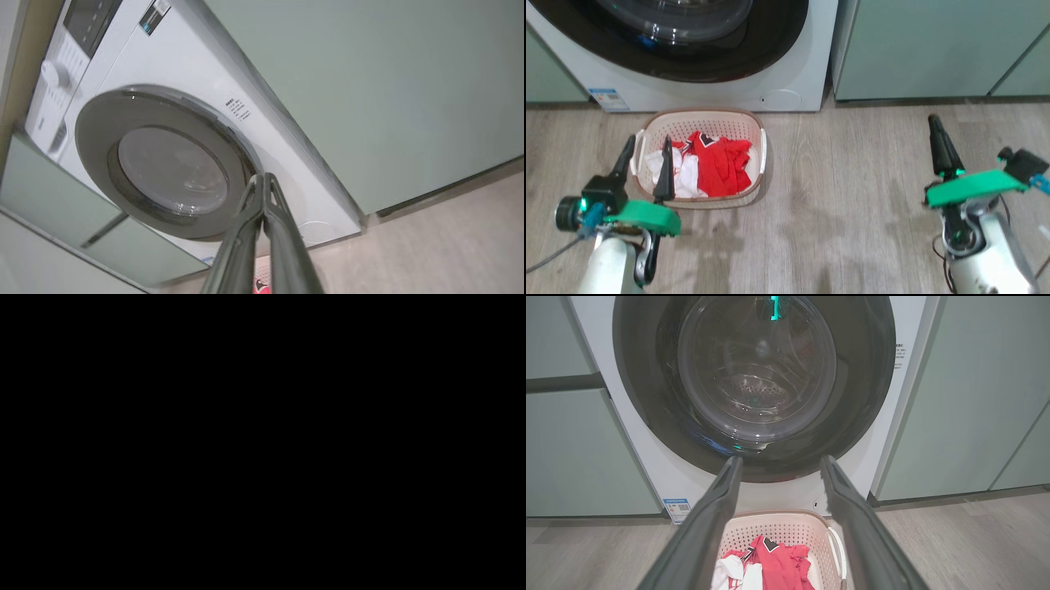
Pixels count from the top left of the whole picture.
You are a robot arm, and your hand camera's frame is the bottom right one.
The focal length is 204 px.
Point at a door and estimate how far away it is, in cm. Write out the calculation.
Pixel: (648, 399)
Edge pixels: (626, 389), (888, 389)
Apparent size = 888 - 626 = 262 px
Physical size ≈ 48.1 cm
Distance = focal length · physical size / apparent size = 204 · 48.1 / 262 = 37.5 cm
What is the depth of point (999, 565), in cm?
53.6
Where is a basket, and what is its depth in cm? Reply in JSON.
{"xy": [780, 526], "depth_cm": 55.2}
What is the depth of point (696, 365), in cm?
40.0
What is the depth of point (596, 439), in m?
0.451
